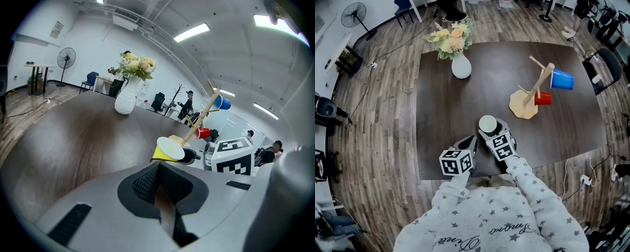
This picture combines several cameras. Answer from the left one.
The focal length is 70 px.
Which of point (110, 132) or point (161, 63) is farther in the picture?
point (161, 63)

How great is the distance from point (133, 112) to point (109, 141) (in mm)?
299

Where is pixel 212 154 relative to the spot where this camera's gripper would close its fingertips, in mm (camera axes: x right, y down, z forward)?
(100, 5, 13)

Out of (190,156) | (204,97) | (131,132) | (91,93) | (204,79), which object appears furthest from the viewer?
(204,97)

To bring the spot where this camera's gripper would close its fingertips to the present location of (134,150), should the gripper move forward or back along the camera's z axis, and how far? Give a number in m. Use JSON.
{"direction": "forward", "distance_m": 0.083}

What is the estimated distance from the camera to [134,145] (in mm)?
212

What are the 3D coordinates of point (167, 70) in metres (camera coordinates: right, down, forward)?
(0.451, -2.454, 2.915)

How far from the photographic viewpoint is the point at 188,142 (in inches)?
18.27

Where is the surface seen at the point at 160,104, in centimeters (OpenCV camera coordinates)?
(14.5, -97.2, 340.5)

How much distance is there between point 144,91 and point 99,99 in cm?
285.4

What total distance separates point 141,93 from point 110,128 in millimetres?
3030

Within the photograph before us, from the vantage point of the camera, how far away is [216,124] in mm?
3554

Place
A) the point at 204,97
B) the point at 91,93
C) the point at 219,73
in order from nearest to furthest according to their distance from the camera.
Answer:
the point at 91,93 → the point at 219,73 → the point at 204,97

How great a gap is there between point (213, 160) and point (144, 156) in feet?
0.529

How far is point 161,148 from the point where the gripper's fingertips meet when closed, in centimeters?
3.9

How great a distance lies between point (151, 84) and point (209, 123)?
385.9 cm

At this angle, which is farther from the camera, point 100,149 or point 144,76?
point 144,76

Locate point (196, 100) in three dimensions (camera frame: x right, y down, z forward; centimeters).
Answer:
(265.9, -166.3, 453.5)

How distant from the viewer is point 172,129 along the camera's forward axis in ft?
1.706

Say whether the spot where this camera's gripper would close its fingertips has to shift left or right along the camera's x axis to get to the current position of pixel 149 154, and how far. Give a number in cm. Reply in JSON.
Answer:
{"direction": "left", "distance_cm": 3.2}

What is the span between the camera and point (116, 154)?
152mm

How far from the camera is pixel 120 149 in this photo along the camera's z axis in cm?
17.0

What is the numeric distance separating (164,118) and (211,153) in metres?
0.608

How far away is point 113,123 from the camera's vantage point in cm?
24.7

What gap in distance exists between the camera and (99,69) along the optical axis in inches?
73.61

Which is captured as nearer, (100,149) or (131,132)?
(100,149)

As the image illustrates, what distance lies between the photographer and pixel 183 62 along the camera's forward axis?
2790 millimetres
